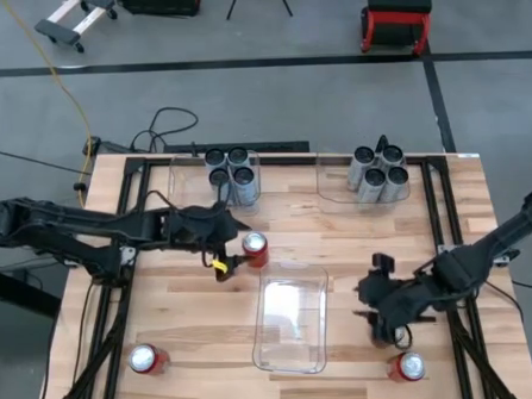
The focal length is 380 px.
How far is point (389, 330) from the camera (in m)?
0.742
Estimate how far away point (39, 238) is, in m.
0.750
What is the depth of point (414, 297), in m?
0.621
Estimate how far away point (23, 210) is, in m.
0.720
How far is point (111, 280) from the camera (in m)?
0.928
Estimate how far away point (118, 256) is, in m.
0.925
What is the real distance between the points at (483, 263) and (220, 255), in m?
0.518
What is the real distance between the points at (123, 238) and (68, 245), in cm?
16.2
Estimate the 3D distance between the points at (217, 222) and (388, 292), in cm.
37.7
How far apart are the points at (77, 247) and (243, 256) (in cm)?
36.5
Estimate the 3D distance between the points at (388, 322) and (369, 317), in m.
0.038
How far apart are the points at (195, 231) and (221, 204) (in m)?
0.161
